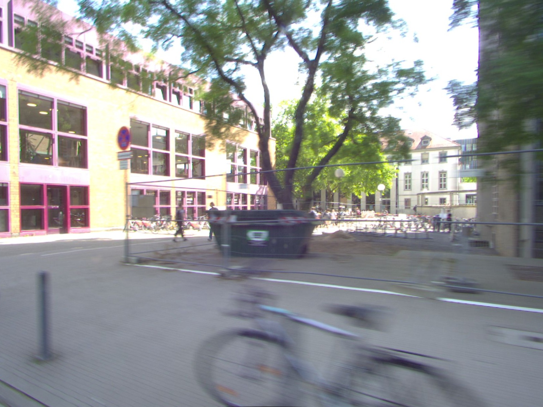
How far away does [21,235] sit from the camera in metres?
16.8

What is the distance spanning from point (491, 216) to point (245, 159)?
914 inches

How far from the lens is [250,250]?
28.2ft

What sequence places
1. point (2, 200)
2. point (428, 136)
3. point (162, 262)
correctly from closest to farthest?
point (162, 262) → point (2, 200) → point (428, 136)

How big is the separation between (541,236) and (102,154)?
869 inches

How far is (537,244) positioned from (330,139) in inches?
415

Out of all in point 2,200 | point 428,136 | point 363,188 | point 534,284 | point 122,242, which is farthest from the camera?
point 428,136

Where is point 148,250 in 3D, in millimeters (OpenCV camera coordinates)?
(-4085, 1506, 10956)

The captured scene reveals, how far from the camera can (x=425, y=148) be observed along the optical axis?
209ft

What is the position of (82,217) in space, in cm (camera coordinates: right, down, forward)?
(-1317, 94, 2287)

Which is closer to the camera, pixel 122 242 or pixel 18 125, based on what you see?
pixel 122 242

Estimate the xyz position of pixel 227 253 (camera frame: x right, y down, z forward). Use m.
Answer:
(-0.88, 0.96, 6.56)

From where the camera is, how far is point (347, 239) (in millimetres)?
17548

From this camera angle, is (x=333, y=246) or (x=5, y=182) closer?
(x=333, y=246)

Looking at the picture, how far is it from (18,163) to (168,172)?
10.4 meters

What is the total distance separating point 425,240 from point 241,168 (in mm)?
20229

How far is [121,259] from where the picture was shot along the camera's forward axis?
8.79 metres

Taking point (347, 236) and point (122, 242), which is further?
point (347, 236)

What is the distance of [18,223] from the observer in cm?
1669

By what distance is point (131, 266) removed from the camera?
25.6ft

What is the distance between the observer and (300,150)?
11.7 meters

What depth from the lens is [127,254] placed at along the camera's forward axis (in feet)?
32.7

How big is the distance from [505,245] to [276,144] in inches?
1368
